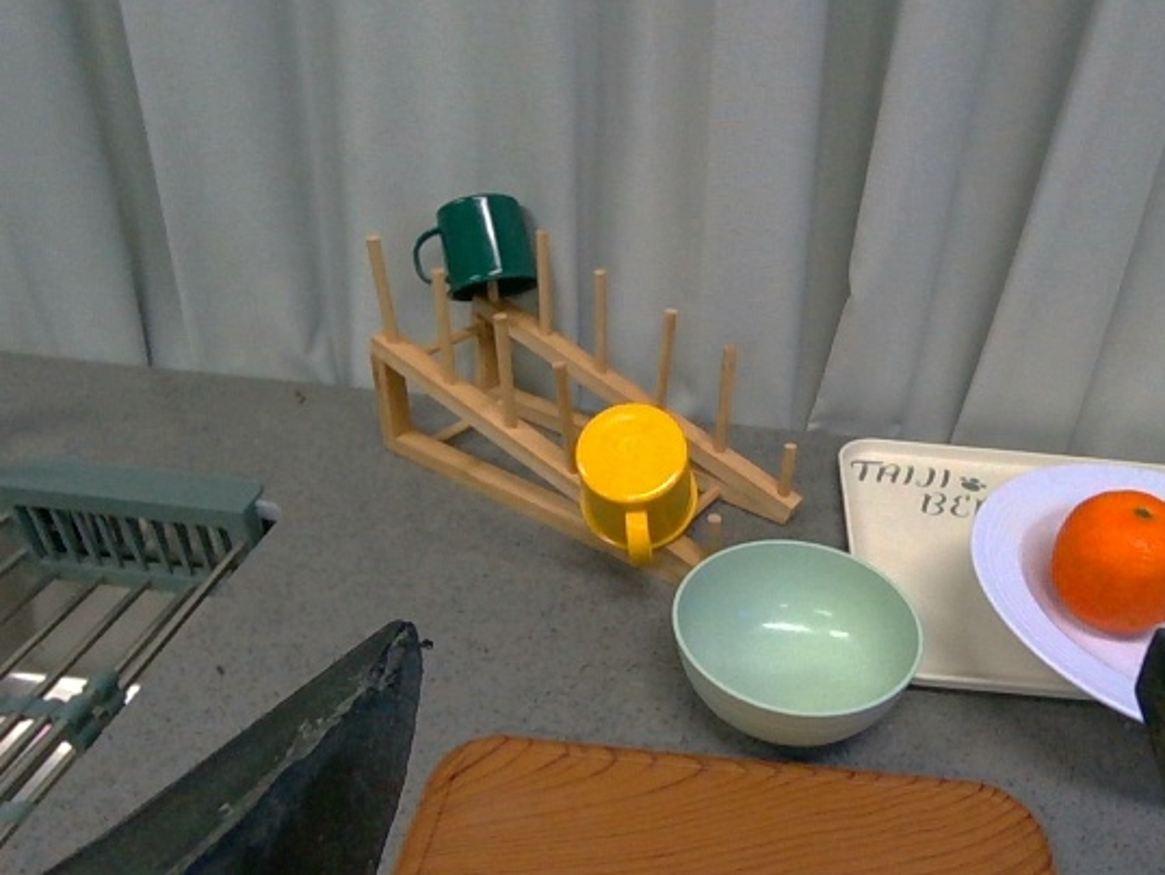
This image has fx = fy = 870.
Planning a pinch grasp: is the yellow mug @ (633, 449) narrower than the 10 centimeters finger gap?
Answer: yep
what length is the yellow mug @ (633, 449)
Answer: 9.8 centimeters
Is the yellow mug @ (633, 449) or is the metal dish rack @ (113, 553) the farther one from the camera?
Answer: the metal dish rack
